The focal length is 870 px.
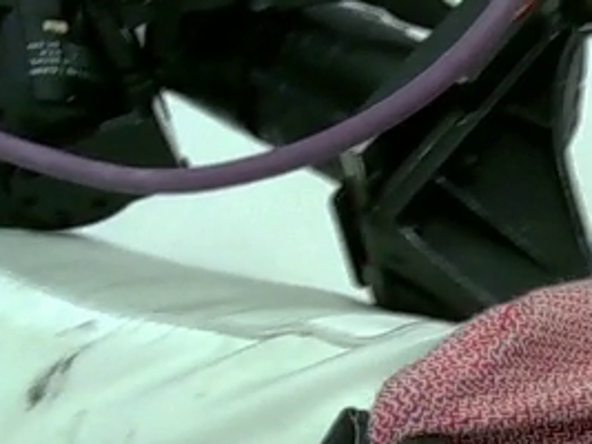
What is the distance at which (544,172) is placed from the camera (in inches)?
10.29

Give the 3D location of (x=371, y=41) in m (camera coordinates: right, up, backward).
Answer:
(0.025, 0.057, -0.284)

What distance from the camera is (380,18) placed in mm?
295

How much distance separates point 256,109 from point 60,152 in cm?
6.4

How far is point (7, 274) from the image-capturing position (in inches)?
11.05

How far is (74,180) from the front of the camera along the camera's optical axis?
281mm

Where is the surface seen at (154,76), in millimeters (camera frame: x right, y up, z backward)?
(-46, 48, -312)

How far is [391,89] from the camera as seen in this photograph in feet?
0.847

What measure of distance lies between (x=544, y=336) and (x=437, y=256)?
0.384ft

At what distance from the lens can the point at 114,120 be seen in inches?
12.00

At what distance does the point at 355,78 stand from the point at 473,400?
17.1 cm

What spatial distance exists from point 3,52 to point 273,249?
0.335 m

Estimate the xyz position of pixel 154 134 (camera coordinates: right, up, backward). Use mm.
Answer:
(-46, 28, -307)

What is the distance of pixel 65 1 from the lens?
0.324 meters

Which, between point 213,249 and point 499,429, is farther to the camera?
point 213,249

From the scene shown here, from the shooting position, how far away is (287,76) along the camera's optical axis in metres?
0.294

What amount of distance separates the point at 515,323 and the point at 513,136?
14.9cm

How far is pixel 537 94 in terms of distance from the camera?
10.59 inches
